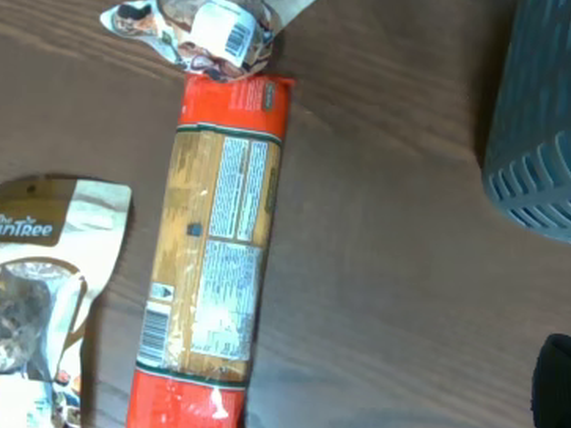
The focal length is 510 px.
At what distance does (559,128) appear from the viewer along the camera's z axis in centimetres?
25.0

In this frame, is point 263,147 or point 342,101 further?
point 342,101

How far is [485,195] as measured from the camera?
411 mm

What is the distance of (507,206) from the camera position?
36.5cm

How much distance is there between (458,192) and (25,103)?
366 millimetres

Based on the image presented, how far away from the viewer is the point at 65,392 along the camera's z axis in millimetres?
366

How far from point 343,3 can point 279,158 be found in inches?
5.91

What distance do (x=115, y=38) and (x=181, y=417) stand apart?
0.310 metres

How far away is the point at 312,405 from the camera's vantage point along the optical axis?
394 mm

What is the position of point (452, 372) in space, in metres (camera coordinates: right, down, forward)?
(0.122, 0.116, 0.398)

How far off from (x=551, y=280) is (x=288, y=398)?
0.216 m

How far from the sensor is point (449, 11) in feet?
1.409

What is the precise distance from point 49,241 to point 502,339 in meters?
0.344

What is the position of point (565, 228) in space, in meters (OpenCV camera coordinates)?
(0.163, 0.008, 0.318)

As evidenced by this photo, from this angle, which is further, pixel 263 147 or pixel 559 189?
pixel 263 147

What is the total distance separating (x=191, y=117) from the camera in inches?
15.15

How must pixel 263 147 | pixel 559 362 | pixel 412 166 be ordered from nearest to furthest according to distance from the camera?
pixel 559 362
pixel 263 147
pixel 412 166

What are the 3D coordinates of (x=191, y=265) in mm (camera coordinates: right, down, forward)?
(-69, 37, 369)

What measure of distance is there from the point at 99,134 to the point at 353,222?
0.220 metres

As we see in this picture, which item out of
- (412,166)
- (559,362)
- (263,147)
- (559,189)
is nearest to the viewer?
(559,362)

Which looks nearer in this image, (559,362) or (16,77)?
(559,362)

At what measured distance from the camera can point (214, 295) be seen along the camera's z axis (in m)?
0.367

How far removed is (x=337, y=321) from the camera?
40.1 centimetres
